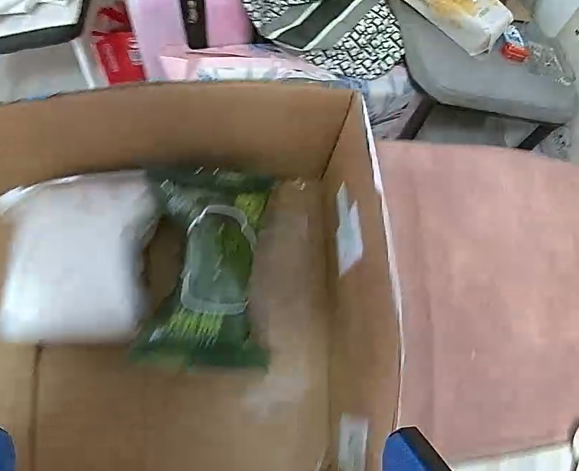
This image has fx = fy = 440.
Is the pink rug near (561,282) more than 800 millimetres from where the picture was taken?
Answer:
No
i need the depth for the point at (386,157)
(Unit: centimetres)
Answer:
33.7 centimetres
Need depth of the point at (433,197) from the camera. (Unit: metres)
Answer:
0.332 metres
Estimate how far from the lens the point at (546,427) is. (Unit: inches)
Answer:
11.3 inches
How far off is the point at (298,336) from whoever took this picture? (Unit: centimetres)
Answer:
28.0 centimetres
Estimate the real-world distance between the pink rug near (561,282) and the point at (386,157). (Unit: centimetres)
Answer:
18.1 centimetres
